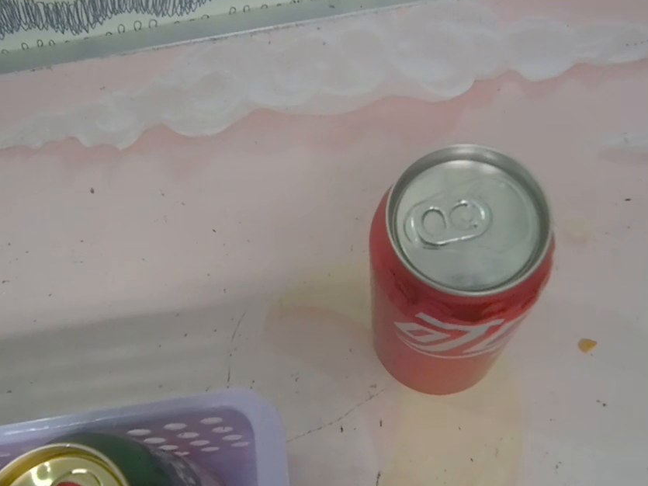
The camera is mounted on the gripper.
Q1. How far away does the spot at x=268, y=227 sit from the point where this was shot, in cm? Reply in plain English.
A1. In camera coordinates, the spot at x=268, y=227 has a depth of 32 cm.

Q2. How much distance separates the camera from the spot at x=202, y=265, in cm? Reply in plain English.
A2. Relative to the camera, the spot at x=202, y=265 sits at a depth of 31 cm.

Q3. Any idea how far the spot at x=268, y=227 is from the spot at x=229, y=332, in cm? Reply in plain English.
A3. Taking depth into account, the spot at x=268, y=227 and the spot at x=229, y=332 are 6 cm apart.

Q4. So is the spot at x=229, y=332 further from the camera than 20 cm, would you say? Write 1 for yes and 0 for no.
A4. 1

